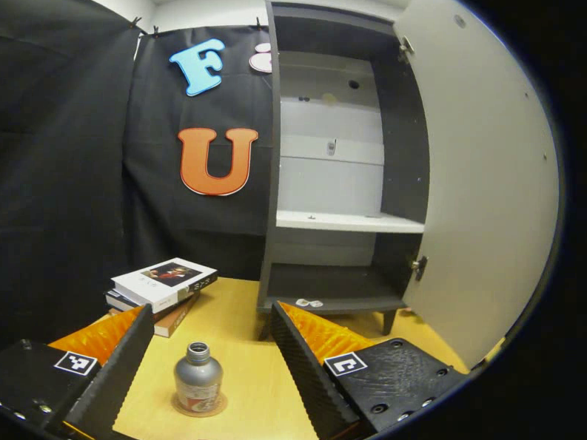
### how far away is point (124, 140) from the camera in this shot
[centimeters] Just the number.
73.8

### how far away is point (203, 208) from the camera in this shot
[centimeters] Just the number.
81.2

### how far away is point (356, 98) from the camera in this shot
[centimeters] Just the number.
66.8

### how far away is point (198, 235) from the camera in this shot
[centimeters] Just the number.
81.8

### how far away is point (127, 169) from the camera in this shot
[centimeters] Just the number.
74.9

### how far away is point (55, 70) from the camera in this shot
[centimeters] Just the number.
34.2

